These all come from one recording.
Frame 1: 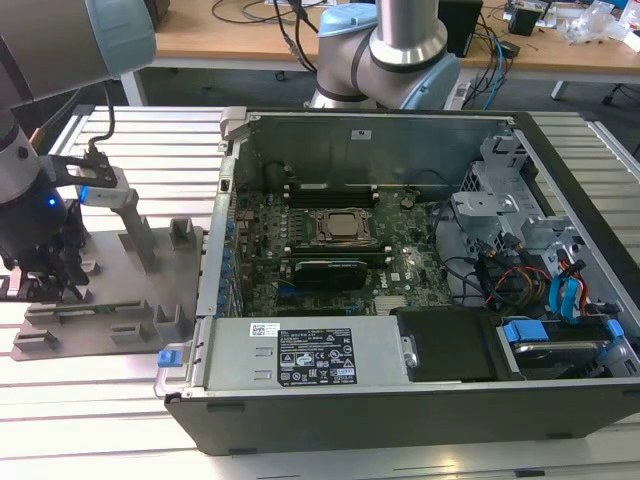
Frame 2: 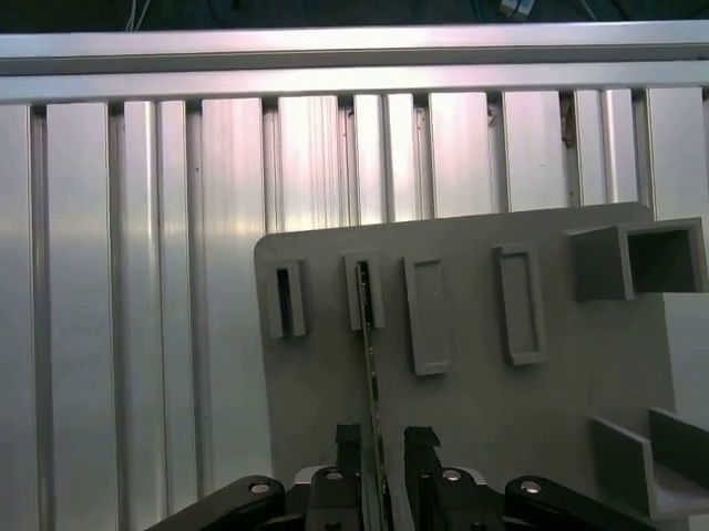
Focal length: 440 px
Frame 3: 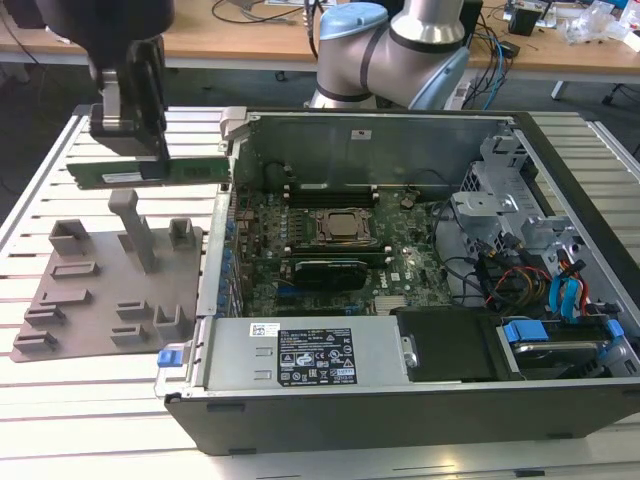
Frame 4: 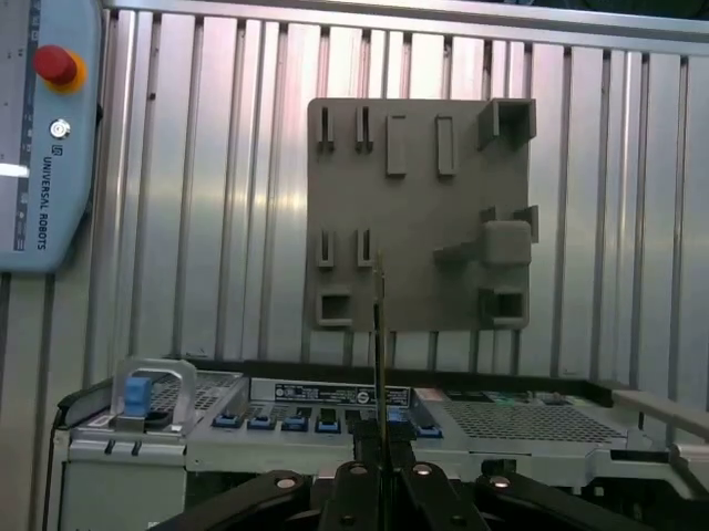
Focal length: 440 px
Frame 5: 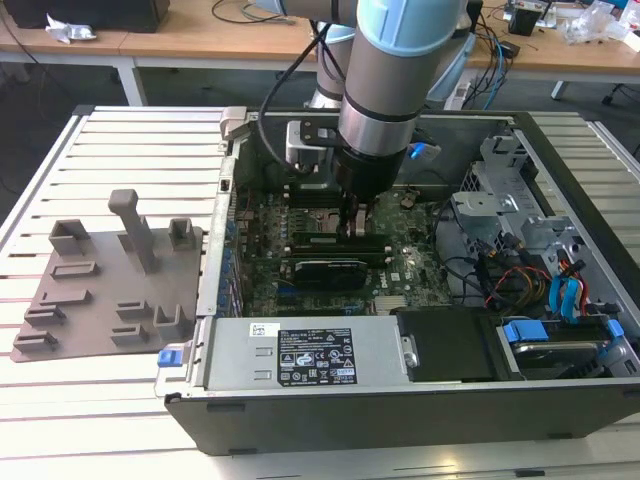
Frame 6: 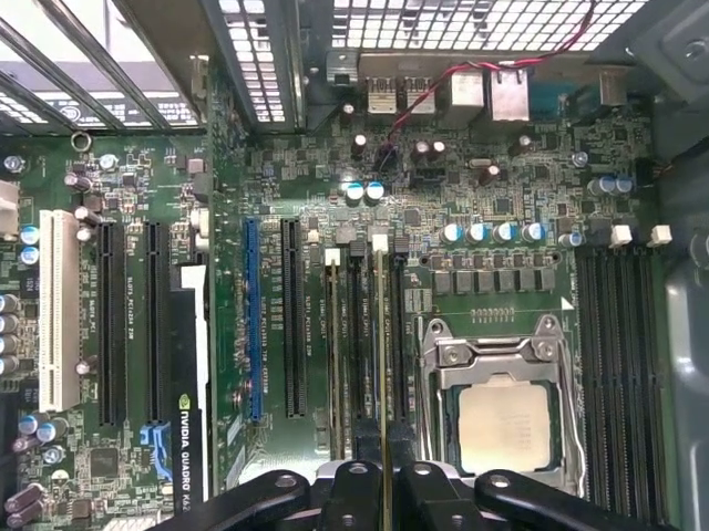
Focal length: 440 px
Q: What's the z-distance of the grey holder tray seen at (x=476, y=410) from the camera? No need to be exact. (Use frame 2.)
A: I'd estimate 22 centimetres.
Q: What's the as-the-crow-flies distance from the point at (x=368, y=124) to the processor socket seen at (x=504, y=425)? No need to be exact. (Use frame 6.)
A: Looks like 15 centimetres.
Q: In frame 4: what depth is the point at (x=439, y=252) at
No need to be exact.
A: Close to 39 centimetres.
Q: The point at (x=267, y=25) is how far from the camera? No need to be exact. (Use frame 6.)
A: Somewhere near 13 centimetres.
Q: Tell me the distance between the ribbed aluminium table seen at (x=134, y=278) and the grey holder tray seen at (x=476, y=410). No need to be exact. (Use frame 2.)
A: Roughly 19 centimetres.
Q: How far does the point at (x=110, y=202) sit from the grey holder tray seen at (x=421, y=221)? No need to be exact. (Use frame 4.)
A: Somewhere around 29 centimetres.
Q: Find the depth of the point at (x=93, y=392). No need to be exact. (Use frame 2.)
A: Estimated at 22 centimetres.
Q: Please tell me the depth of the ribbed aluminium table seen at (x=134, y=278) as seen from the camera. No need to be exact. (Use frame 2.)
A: 22 centimetres from the camera.
